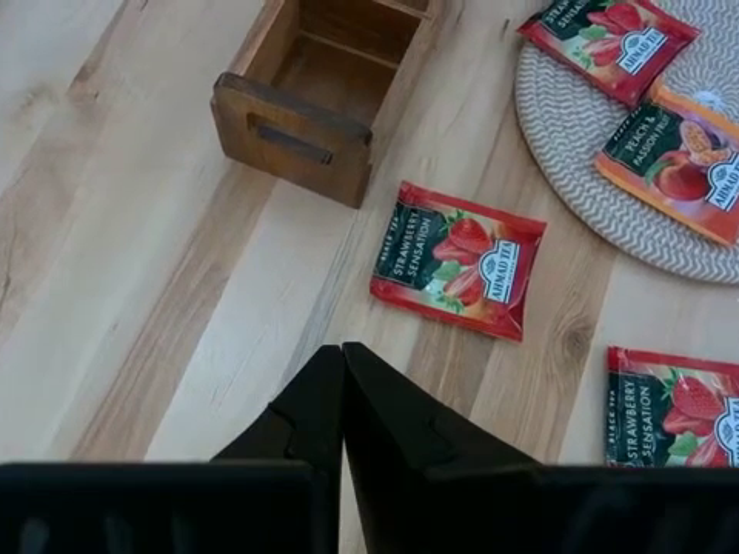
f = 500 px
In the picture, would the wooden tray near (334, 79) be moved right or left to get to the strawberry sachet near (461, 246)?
right
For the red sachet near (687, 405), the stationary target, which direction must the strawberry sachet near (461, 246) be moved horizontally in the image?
right
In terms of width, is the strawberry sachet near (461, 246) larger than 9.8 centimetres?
No
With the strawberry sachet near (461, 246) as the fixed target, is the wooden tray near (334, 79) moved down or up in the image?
down
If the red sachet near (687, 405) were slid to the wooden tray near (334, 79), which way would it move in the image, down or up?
up
